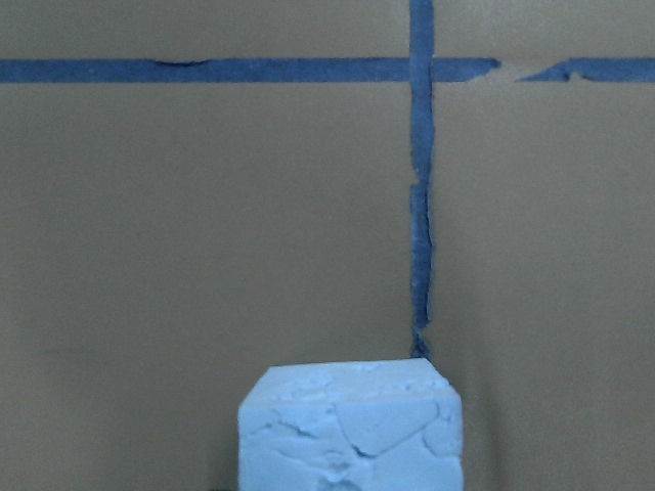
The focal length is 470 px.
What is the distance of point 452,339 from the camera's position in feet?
0.61

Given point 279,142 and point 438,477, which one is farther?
point 279,142

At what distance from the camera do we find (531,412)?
0.18 m

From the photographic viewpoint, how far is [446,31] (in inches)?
7.61

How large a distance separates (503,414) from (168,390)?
0.13 metres

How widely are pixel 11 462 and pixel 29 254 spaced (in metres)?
0.08

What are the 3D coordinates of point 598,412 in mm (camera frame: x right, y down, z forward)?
(106, 66, 185)

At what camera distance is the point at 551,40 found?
19.3 cm

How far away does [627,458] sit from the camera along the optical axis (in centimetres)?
18.4

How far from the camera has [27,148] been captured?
0.19 metres

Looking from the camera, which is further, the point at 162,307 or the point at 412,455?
the point at 162,307

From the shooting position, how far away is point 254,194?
191 mm

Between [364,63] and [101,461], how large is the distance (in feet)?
0.62

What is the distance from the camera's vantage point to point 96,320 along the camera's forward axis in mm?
189

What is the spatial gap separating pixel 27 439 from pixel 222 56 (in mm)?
172

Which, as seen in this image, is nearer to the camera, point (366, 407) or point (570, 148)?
point (366, 407)

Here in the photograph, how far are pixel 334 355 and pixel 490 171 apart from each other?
9.7 centimetres

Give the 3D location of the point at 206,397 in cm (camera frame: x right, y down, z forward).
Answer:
(-4.8, 6.1, 18.7)

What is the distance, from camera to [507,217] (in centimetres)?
18.9

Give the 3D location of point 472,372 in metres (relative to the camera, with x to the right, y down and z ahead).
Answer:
(0.057, 0.051, 0.186)

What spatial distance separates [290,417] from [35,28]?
0.615 feet
